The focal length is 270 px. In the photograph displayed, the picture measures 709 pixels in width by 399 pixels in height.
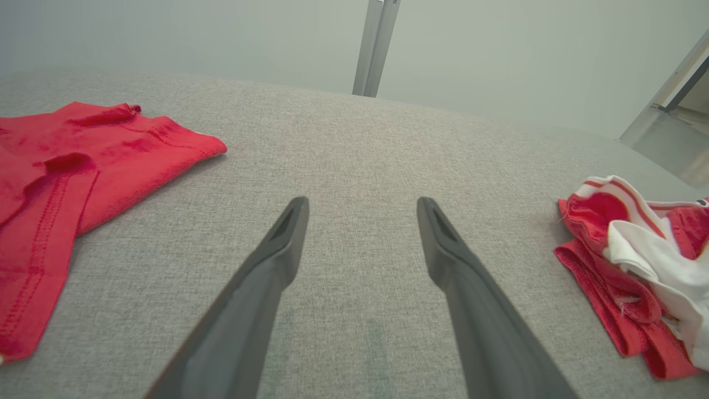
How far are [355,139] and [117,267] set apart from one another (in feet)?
0.700

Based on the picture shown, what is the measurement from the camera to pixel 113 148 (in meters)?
0.192

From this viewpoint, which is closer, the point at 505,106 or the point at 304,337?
the point at 304,337

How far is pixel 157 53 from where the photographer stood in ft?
1.934

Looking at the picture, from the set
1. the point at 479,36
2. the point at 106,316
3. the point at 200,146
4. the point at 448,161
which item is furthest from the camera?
the point at 479,36

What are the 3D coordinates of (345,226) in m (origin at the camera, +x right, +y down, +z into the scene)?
(-0.006, 0.026, 0.191)

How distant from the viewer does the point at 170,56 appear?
1.962ft

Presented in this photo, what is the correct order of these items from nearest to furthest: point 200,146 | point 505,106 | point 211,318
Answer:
1. point 211,318
2. point 200,146
3. point 505,106

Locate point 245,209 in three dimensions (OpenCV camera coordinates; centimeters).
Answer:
(-7.6, 1.4, 18.5)

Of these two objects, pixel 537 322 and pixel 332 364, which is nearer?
pixel 332 364

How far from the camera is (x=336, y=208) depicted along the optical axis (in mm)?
202

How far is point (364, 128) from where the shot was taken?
1.003 ft

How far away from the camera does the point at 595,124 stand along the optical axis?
91.2 centimetres

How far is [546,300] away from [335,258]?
0.483ft

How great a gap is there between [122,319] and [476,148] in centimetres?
34.5

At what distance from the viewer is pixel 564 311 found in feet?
0.581

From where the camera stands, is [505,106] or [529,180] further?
[505,106]

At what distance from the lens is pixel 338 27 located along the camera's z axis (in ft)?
2.027

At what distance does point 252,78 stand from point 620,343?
748 millimetres

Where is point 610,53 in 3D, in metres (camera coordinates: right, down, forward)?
(0.748, -0.399, 0.752)

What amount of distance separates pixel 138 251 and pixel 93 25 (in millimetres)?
690

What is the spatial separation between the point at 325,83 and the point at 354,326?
657 mm

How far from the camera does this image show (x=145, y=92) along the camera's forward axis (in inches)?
11.31
